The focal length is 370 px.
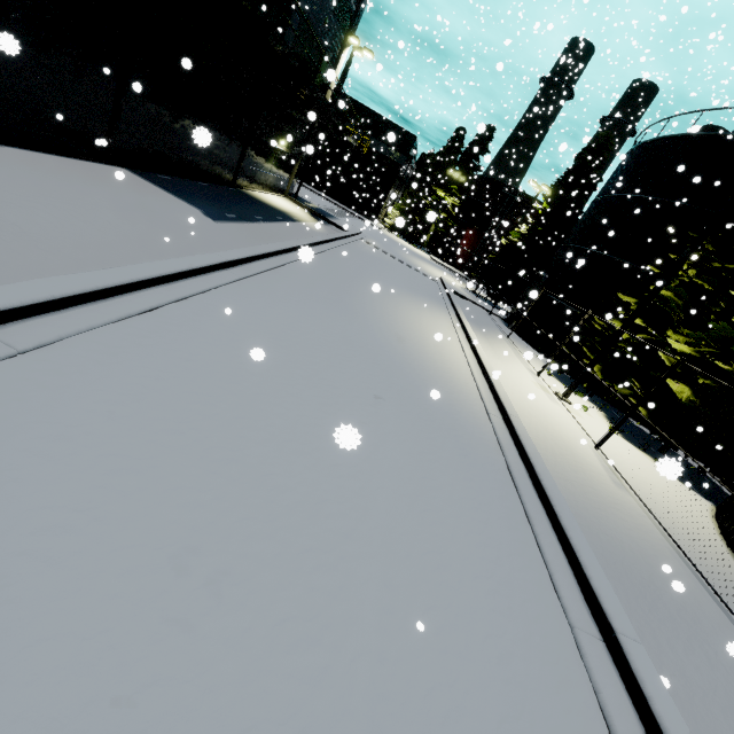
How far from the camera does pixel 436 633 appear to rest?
329 centimetres

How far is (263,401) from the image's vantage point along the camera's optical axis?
4.90 m

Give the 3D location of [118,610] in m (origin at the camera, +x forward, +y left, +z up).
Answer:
(2.35, 1.59, -1.56)

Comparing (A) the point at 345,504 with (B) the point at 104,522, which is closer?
(B) the point at 104,522

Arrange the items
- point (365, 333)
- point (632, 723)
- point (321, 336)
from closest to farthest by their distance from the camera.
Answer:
point (632, 723) < point (321, 336) < point (365, 333)

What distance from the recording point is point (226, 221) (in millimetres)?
12242

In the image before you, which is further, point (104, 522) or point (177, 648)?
point (104, 522)

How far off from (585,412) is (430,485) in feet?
37.2

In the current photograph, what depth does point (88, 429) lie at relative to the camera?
3.31 metres

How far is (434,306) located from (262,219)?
869cm

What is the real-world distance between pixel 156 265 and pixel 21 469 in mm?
4268

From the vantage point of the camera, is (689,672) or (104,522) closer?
(104,522)

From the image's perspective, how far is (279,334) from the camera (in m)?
6.90

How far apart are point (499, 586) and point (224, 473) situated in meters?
3.30

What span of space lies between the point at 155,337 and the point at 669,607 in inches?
336

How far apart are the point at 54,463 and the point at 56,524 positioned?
580 mm

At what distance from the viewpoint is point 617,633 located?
4055mm

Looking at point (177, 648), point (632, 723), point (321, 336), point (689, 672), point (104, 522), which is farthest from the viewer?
point (321, 336)

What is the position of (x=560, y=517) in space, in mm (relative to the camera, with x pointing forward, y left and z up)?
(5613, -2956, -2307)

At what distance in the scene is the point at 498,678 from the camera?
3221mm

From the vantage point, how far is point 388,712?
2600 millimetres

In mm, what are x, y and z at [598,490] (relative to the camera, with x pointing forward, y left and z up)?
(7977, -5023, -2680)

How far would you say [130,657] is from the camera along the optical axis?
220 cm
